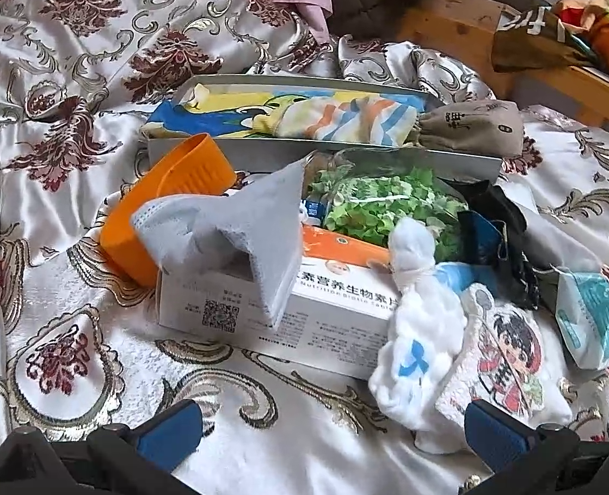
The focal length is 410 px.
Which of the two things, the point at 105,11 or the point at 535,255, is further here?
the point at 105,11

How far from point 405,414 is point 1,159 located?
0.447 metres

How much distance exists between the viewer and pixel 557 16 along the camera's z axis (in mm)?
509

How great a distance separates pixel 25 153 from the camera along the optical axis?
36.0 centimetres

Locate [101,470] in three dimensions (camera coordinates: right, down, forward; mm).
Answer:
(-47, 48, 74)

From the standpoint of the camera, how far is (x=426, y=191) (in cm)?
31.0

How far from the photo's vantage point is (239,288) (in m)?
0.191

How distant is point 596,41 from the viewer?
470 millimetres

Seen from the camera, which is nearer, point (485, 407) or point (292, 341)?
point (485, 407)

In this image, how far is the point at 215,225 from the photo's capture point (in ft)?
0.464

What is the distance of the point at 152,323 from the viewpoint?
202 millimetres

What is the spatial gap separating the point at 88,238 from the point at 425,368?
0.670 ft

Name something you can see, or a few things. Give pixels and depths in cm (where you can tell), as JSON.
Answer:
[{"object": "brown pouch", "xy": [475, 128], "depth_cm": 39.1}, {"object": "orange cup", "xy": [138, 199]}, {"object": "white medicine box", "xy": [331, 327], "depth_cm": 19.7}, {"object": "knotted white sock", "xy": [415, 311], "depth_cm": 19.0}, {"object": "grey face mask", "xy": [241, 234], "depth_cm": 14.0}, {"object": "grey tray", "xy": [256, 153], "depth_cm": 35.7}]

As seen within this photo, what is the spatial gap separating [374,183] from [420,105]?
1.083 ft

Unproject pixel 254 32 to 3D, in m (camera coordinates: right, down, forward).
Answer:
(-0.094, -0.389, 0.658)

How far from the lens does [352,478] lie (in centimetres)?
14.8

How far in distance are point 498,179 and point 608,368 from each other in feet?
0.771

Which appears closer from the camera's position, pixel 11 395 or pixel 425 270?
pixel 11 395
